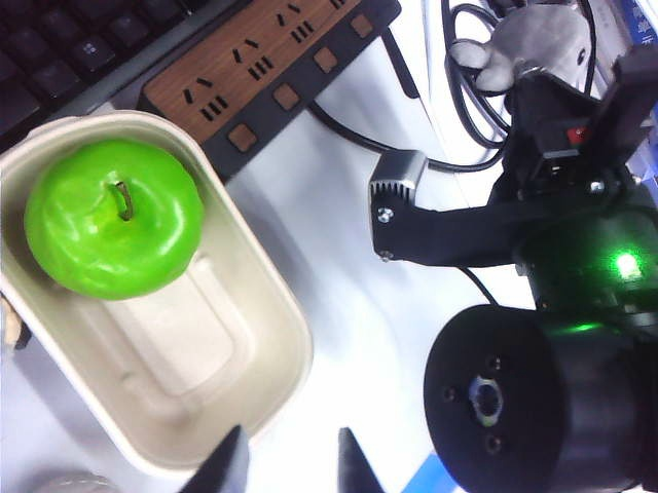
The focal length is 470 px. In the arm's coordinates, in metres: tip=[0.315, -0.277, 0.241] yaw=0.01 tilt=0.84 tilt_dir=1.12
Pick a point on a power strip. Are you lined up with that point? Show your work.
Power strip: at (254, 72)
Where the gripper would land if lowered straight down: (161, 377)
Error right in the image ≈ 0.030 m
Error up in the image ≈ 0.187 m
Image right, in the arm's axes = (cos(yaw), sin(yaw)) = (cos(0.01), sin(0.01)) = (1.000, 0.010)
Image up, in the arm's axes = (-sin(yaw), cos(yaw)) = (-0.010, 1.000)
Move = error right · image right + error up · image up = 0.030 · (1.000, 0.010) + 0.187 · (-0.010, 1.000) = (0.028, 0.187) m
Goal = tip + move = (0.315, -0.277) + (0.028, 0.187) = (0.343, -0.090) m
Distance to move = √(0.028² + 0.187²) = 0.189 m
Lined up (within 0.02 m)? 0.189 ≥ 0.02, so no
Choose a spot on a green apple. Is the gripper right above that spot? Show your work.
Green apple: at (115, 211)
Where the gripper would land if lowered straight down: (161, 377)
Error right in the image ≈ -0.037 m
Error up in the image ≈ 0.078 m
Image right, in the arm's axes = (cos(yaw), sin(yaw)) = (cos(0.01), sin(0.01)) = (1.000, 0.010)
Image up, in the arm's axes = (-sin(yaw), cos(yaw)) = (-0.010, 1.000)
Move = error right · image right + error up · image up = -0.037 · (1.000, 0.010) + 0.078 · (-0.010, 1.000) = (-0.038, 0.078) m
Goal = tip + move = (0.315, -0.277) + (-0.038, 0.078) = (0.277, -0.199) m
Distance to move = √((-0.038)² + 0.078²) = 0.087 m
Lined up (within 0.02 m)? 0.087 ≥ 0.02, so no
